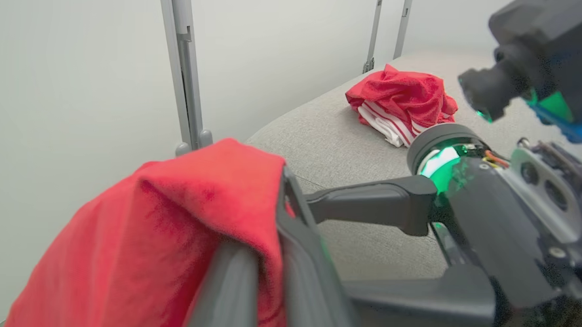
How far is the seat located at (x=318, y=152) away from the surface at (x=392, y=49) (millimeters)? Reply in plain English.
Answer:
The distance is about 1201mm.
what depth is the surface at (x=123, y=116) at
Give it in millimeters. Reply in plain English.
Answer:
The surface at (x=123, y=116) sits about 618mm away.
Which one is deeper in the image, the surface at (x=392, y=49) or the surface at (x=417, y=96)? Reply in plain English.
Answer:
The surface at (x=392, y=49) is the more distant one.
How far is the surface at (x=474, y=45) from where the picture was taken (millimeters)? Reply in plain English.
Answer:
Somewhere near 1276mm.
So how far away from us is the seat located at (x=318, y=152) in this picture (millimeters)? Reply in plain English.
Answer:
It's roughly 532mm from the lens.
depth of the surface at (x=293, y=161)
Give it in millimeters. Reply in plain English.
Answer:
The camera is 528mm from the surface at (x=293, y=161).
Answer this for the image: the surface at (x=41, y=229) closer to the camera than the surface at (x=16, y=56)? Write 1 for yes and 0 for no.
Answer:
0
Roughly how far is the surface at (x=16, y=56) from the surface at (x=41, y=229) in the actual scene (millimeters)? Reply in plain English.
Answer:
I get 303mm.
